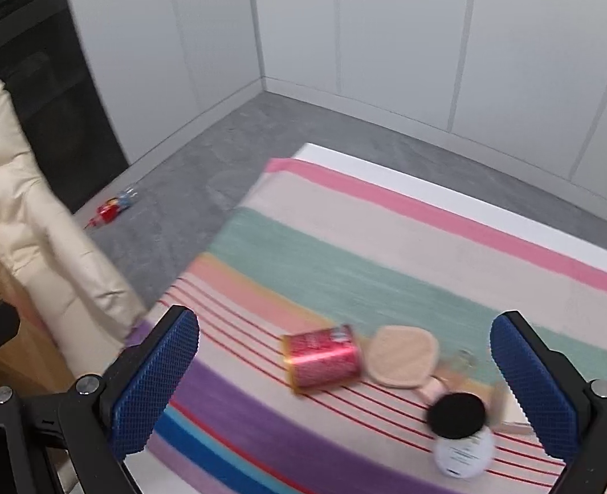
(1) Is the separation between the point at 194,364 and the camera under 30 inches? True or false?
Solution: true
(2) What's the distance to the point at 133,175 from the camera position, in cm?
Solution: 121.3 centimetres
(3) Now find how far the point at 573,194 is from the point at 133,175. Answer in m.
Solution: 1.602 metres
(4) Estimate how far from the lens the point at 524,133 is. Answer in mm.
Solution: 927 millimetres
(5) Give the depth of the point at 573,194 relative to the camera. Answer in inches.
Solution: 37.0 inches
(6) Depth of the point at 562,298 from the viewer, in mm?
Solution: 325 millimetres
